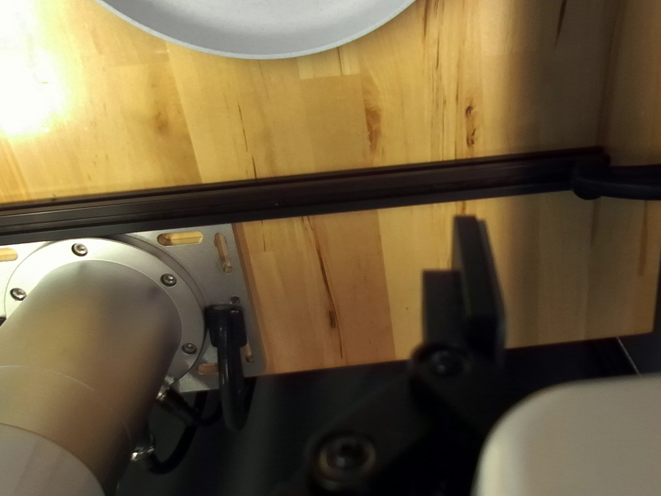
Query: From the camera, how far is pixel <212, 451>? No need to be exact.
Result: Close to 540 mm.
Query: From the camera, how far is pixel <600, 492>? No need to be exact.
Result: Close to 63 mm.
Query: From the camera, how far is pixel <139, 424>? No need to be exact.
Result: Close to 348 mm.
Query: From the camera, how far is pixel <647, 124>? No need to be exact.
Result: Close to 369 mm.
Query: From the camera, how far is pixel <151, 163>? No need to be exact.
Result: Close to 399 mm.
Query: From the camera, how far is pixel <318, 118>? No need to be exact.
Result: Close to 379 mm.
